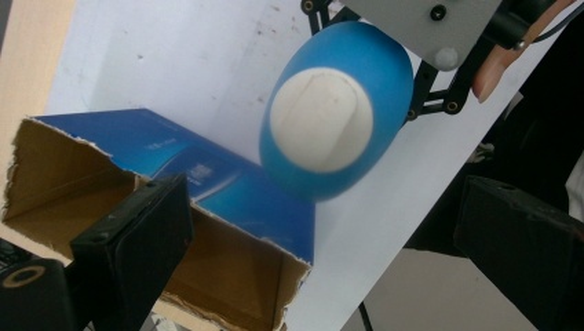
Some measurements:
Along the viewing direction, how far away is the white cap at (321, 119) in mm?
about 83 millimetres
what is distance between the point at (25, 79) and the white cap at (321, 119)
Use mm.
about 473 millimetres
how far is it the point at (243, 91) to the point at (468, 291)
Use mm.
about 1229 millimetres
